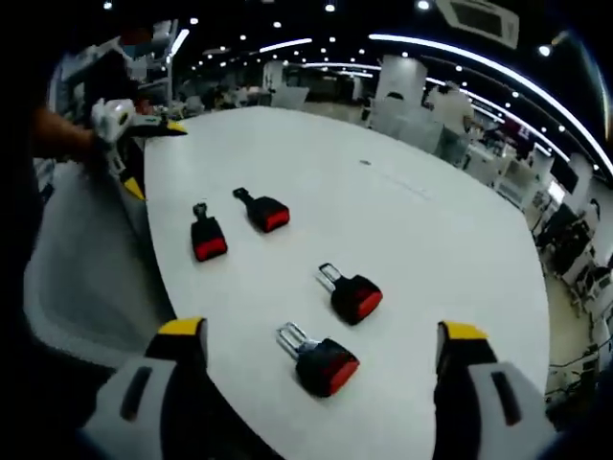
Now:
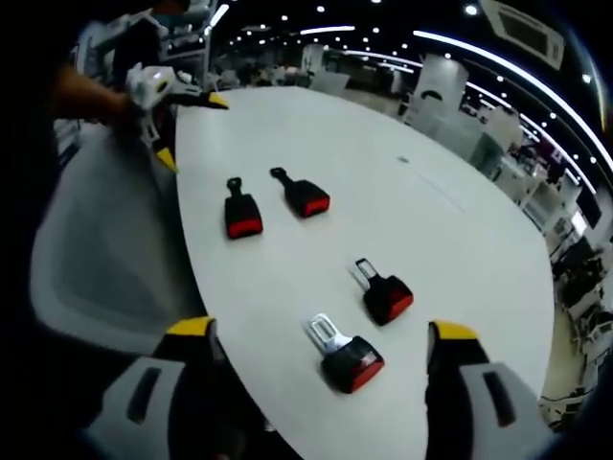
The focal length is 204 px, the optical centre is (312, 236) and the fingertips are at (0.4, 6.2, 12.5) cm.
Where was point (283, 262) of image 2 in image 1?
[250, 276]
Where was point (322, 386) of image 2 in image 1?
[298, 391]
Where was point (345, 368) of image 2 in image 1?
[320, 371]
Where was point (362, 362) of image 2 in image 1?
[336, 364]
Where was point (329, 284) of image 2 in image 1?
[296, 291]
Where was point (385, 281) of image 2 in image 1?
[350, 281]
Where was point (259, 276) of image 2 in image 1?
[227, 293]
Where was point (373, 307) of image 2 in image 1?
[341, 308]
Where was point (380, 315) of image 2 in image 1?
[349, 315]
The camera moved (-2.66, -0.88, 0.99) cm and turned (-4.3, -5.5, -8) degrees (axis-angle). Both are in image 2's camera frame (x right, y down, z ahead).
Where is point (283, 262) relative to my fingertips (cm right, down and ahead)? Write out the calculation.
Match in image 1: (250, 276)
Lens distortion: too large to triangulate
Estimated depth ≈ 25.7 cm
Right of the camera = (x - centre x) · depth / focal length = (283 - 312) · 25.7 / 204 = -3.7 cm
Down from the camera = (y - centre y) · depth / focal length = (262 - 236) · 25.7 / 204 = 3.3 cm
Offset = (right, down, depth) - fingertips = (-3.7, 3.3, 25.7) - (0.4, 6.2, 12.5) = (-4.1, -2.9, 13.2) cm
If I closed now, would that point be between the fingertips? no
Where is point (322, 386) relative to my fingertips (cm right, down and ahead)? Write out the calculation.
Match in image 1: (298, 391)
Lens distortion: too large to triangulate
Estimated depth ≈ 16.0 cm
Right of the camera ≈ 1.0 cm
Down from the camera ≈ 14.8 cm
Offset = (right, down, depth) - fingertips = (1.0, 14.8, 16.0) - (0.4, 6.2, 12.5) = (0.6, 8.6, 3.5) cm
If I closed now, would that point be between the fingertips? no
